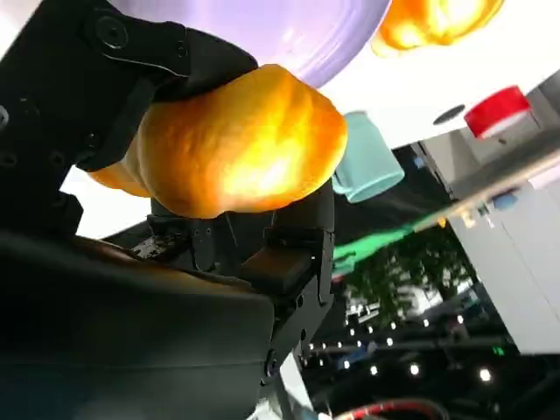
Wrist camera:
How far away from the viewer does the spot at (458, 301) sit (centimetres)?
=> 434.6cm
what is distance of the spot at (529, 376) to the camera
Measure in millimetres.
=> 3852mm
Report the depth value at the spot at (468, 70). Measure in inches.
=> 17.4in
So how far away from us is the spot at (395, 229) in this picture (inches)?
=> 40.0in
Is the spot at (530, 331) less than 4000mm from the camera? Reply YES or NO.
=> YES
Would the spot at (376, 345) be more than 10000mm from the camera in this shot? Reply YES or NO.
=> NO
